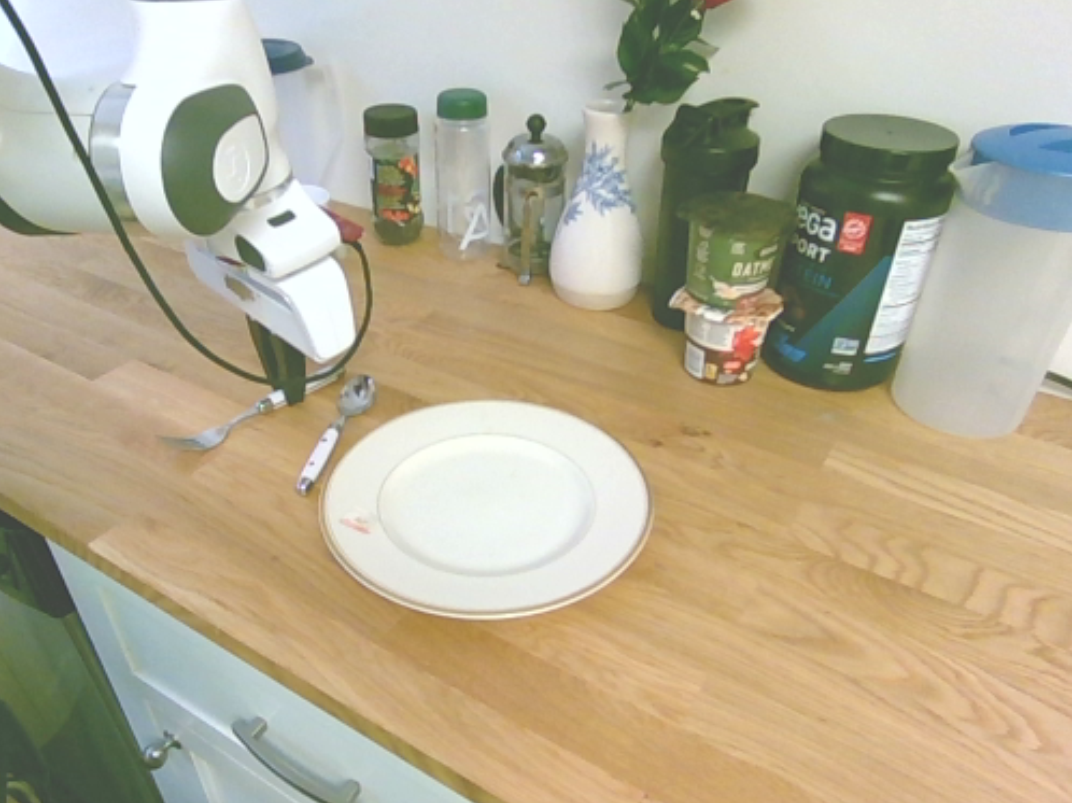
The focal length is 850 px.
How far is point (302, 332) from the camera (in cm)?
66.0
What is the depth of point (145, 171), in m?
0.502
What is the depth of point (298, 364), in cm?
75.4
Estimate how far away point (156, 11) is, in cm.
52.8
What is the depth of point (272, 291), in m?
0.668
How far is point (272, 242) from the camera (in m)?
0.613
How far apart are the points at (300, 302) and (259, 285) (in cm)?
7.1
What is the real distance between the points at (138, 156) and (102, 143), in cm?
2.4
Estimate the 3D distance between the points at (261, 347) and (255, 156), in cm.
23.0
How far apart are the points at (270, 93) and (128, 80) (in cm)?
10.6
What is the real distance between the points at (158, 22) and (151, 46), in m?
0.018
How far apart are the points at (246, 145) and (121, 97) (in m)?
0.076
